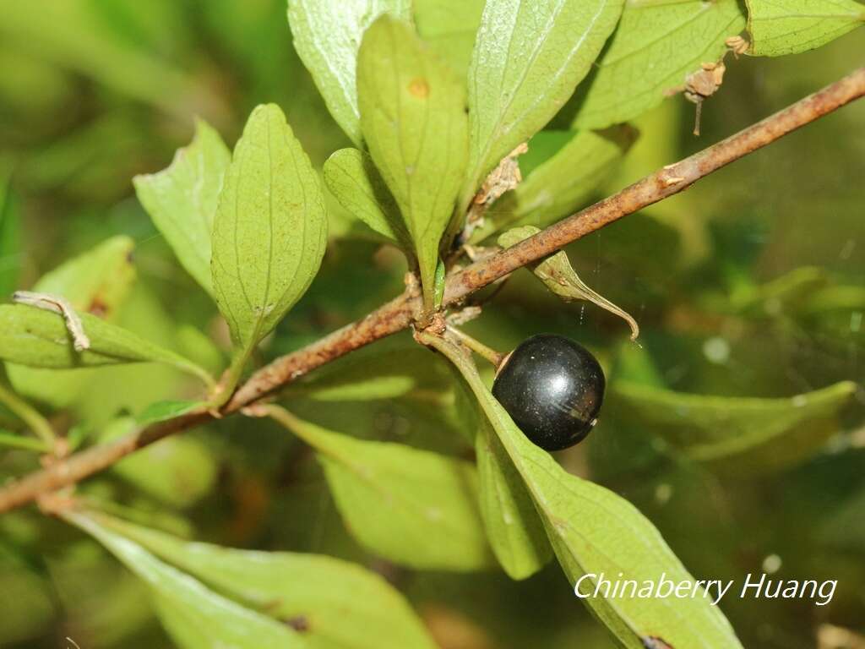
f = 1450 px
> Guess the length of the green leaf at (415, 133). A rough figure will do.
15mm.
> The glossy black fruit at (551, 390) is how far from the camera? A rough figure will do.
84mm.
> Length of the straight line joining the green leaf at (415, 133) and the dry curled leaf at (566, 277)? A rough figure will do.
13mm.
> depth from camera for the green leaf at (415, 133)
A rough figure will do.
75mm.
